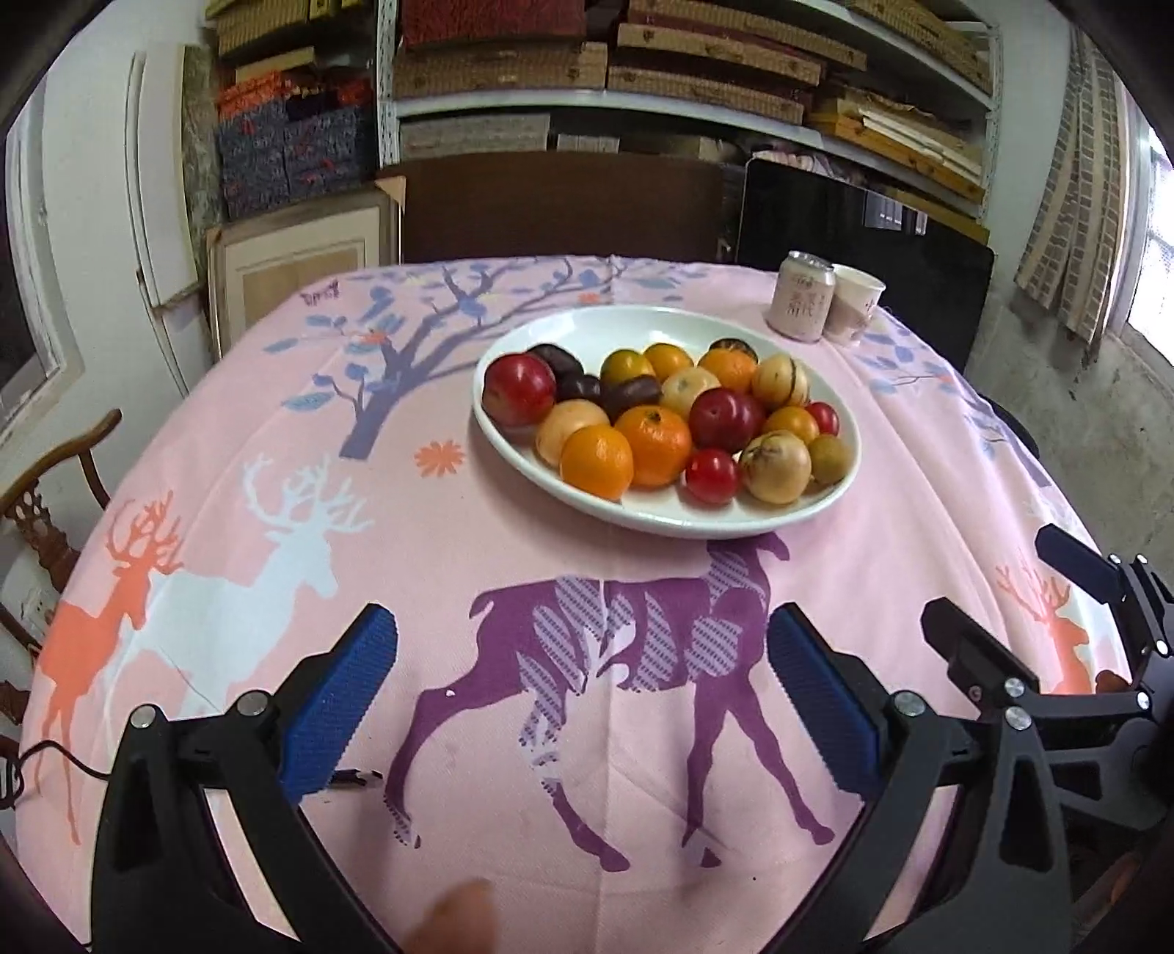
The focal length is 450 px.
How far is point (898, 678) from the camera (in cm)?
16.9
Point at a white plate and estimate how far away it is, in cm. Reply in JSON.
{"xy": [588, 332], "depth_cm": 35.7}
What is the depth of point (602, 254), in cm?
105.9
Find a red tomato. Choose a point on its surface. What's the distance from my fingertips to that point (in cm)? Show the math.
Where the fingertips would meet: at (579, 601), depth ≈ 13.1 cm
Red tomato: at (711, 475), depth ≈ 22.6 cm
Forward = object depth - fingertip depth = 22.6 - 13.1 = 9.5 cm
Right of the fingertips ≈ 6.8 cm
Down from the fingertips ≈ -3.9 cm
Total distance = √(forward² + right² + down²) = √(9.5² + 6.8² + (-3.9)²) = 12.3 cm
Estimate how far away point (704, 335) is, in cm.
36.5
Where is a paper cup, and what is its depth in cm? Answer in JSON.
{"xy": [858, 289], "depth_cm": 39.5}
